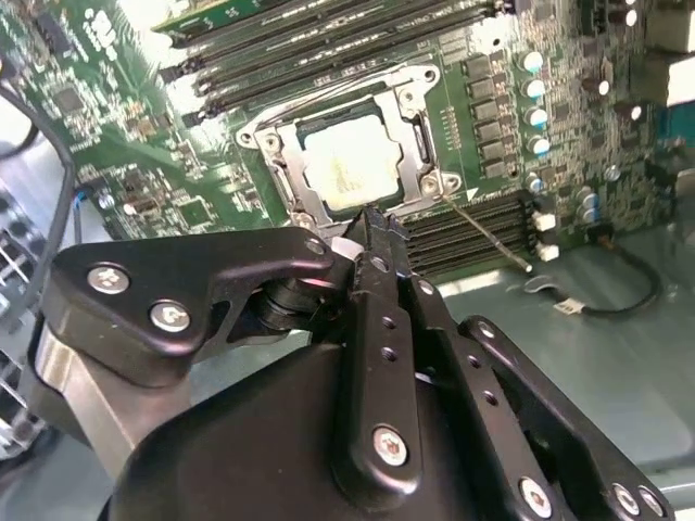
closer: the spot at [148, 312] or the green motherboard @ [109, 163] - the spot at [148, 312]
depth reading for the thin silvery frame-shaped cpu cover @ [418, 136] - 209 mm
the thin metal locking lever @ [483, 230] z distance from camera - 241 mm
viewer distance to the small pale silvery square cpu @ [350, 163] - 215 mm
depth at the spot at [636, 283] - 213 mm
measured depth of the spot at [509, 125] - 211 mm
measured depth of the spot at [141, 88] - 203 mm
